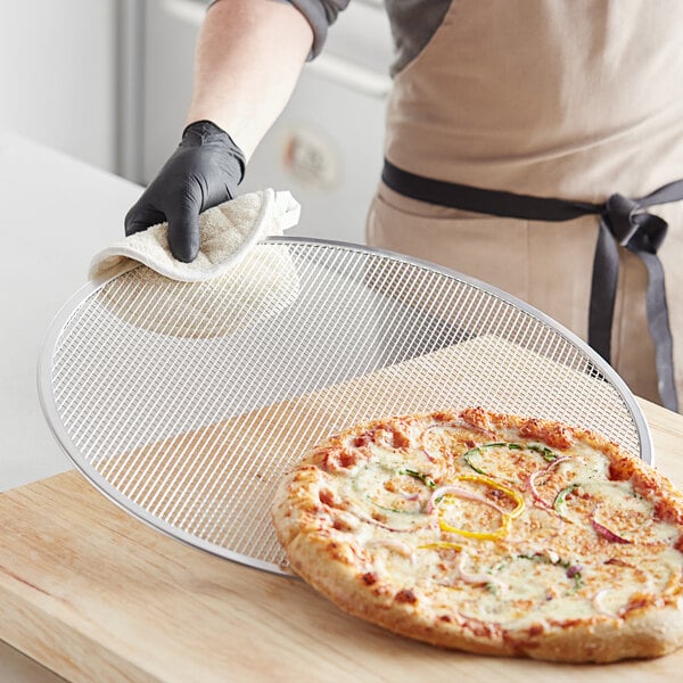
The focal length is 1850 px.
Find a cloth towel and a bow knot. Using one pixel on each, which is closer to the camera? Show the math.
Cloth towel: at (214, 238), depth ≈ 169.5 cm
Bow knot: at (633, 224), depth ≈ 192.3 cm
Comparison: 169.5 < 192.3
Closer: cloth towel
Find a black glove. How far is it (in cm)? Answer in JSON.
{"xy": [189, 187], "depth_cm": 170.9}
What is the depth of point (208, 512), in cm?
145.1
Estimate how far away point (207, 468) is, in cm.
152.0
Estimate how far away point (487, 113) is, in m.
1.942
